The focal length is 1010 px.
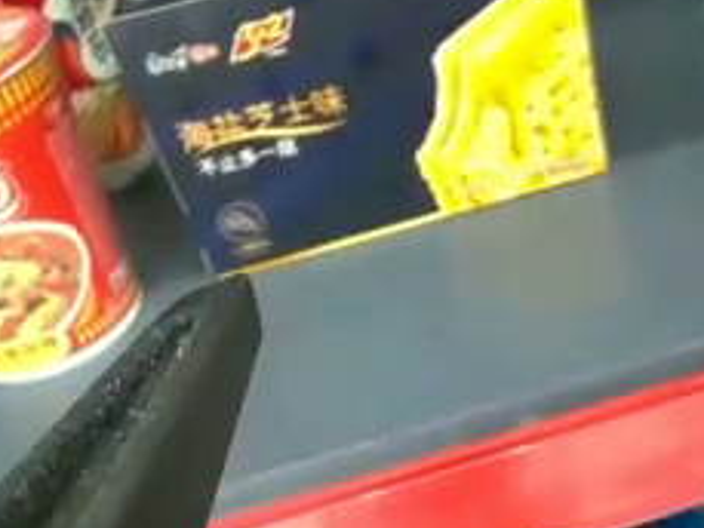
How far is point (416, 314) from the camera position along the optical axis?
0.354 m

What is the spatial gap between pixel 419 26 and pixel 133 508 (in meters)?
0.288

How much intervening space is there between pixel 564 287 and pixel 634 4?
23.9cm

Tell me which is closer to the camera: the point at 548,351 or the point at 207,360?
the point at 207,360

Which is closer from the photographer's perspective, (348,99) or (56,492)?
(56,492)

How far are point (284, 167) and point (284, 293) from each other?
0.046 m

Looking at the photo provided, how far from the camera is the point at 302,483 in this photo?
0.305 metres

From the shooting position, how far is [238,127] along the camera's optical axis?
1.215 ft

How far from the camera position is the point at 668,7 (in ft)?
1.674

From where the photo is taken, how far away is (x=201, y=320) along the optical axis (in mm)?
115

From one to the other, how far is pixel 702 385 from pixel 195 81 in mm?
195

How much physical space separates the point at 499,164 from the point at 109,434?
30.6cm

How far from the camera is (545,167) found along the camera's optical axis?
395 mm

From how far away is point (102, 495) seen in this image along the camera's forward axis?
9.2 centimetres

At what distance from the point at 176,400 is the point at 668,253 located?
274mm

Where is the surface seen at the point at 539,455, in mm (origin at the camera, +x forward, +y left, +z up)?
(298, -56, -58)

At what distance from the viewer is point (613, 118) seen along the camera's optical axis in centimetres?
43.4

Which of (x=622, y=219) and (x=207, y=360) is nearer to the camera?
(x=207, y=360)

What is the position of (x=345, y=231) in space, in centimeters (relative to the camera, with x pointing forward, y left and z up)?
(39.8, 0.1, 1.2)

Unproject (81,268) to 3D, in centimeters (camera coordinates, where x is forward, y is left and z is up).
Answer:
(37.0, 8.9, -0.3)

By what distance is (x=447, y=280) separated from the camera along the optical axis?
365 mm
